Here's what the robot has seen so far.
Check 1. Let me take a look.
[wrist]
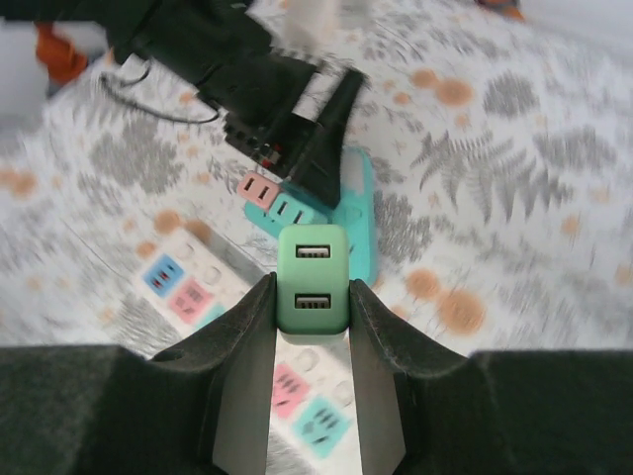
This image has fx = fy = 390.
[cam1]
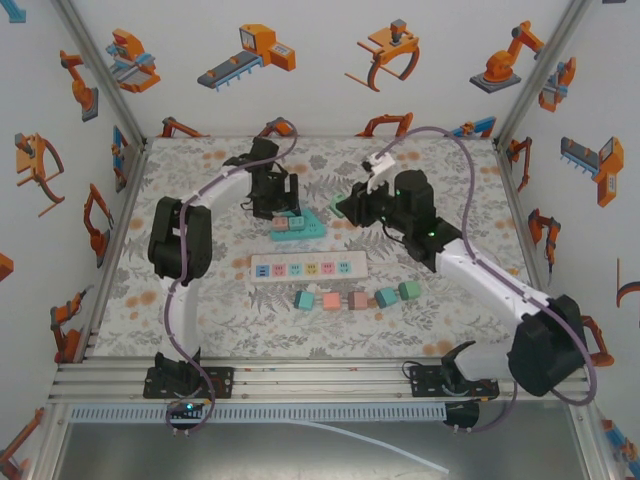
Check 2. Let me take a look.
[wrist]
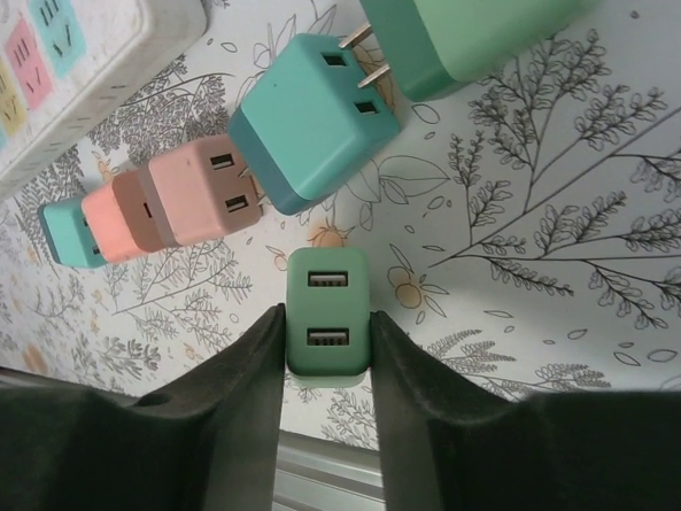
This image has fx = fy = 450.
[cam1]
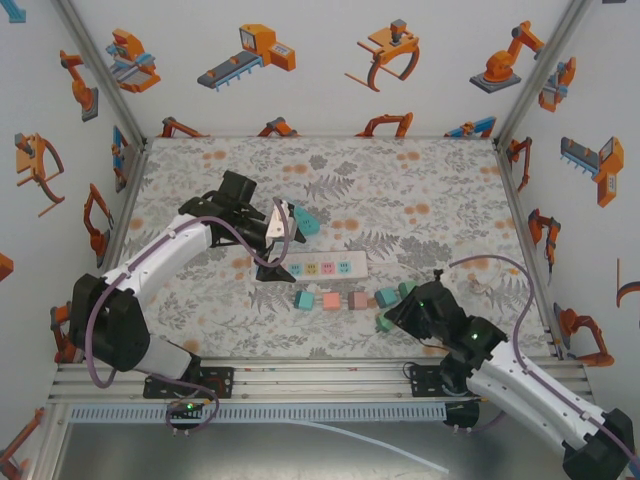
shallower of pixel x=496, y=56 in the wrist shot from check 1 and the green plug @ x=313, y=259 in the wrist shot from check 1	the green plug @ x=313, y=259 in the wrist shot from check 1
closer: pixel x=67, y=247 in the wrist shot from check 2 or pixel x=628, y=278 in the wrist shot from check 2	pixel x=628, y=278 in the wrist shot from check 2
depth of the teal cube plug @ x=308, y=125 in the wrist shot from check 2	137 mm
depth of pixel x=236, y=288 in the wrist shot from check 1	368 mm
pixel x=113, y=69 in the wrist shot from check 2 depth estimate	180 mm
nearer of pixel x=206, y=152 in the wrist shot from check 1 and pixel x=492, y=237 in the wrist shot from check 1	pixel x=492, y=237 in the wrist shot from check 1
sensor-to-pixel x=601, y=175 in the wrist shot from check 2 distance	121 mm
